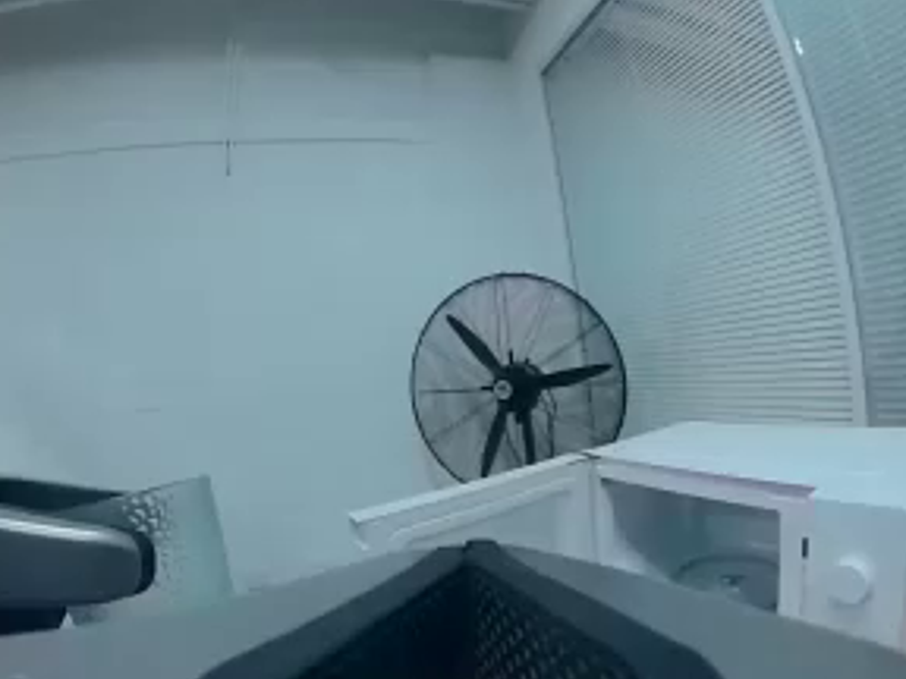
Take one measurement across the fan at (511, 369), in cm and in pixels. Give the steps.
Actual size ≈ 70.7 cm
Opposite edges: (413, 396), (614, 342)
Size in pixels = √((614 − 413)² + (396 − 342)²) = 208 px
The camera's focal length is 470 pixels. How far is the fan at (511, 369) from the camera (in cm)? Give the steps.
Distance = focal length × actual size / size in pixels = 470 × 70.7 / 208 = 159.8 cm
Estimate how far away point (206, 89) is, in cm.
175.9
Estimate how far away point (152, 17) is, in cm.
171.9
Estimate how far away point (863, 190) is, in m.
0.780
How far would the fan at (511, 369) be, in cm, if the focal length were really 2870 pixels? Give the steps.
Distance = focal length × actual size / size in pixels = 2870 × 70.7 / 208 = 975.5 cm
